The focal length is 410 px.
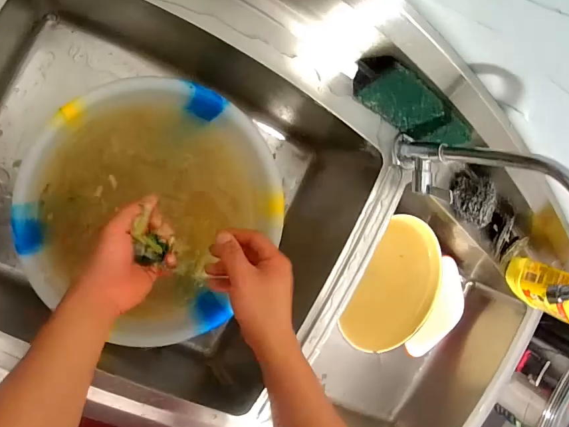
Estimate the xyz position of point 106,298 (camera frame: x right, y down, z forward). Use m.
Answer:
(-0.166, 0.078, 0.351)

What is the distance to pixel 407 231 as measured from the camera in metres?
0.703

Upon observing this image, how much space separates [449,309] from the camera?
855mm

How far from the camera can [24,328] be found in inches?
16.82

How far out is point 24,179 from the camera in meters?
0.431

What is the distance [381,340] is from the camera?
80.9 centimetres

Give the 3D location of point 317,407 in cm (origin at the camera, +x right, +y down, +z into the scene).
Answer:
(3.9, 18.1, 36.1)

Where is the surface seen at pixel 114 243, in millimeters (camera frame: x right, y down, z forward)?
(-161, 26, 365)

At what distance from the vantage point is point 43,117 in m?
0.521

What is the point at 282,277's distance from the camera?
41.2 cm

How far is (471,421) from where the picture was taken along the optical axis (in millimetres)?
768

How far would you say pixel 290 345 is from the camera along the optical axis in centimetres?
38.9
